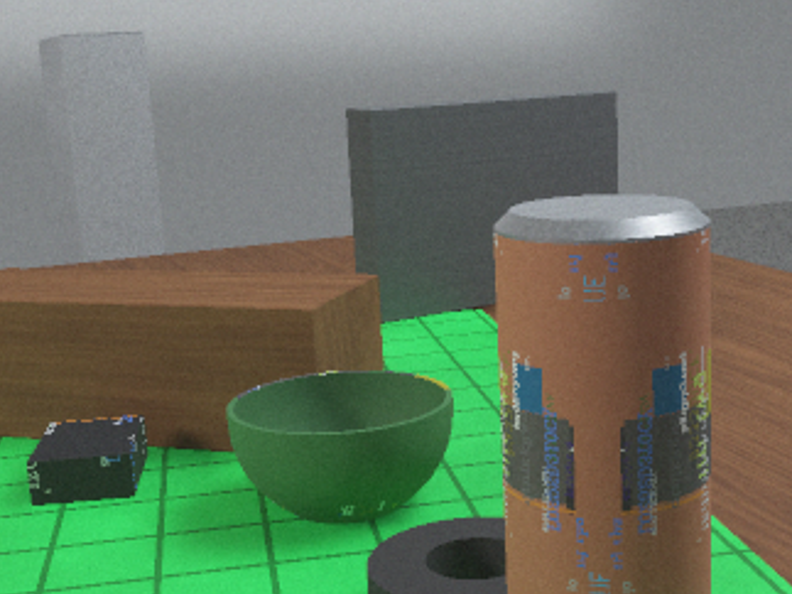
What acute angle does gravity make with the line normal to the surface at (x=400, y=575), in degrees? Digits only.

0

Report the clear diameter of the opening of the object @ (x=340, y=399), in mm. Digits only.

82

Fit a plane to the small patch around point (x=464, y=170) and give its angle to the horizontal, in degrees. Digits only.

90

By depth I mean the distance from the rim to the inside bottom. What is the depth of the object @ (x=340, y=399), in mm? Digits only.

34

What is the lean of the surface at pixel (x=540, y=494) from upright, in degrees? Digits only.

0

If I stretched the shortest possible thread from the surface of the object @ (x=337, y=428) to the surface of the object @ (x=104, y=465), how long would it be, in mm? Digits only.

48

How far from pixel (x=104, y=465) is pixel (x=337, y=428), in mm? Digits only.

95

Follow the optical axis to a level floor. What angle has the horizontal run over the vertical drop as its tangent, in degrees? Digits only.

79

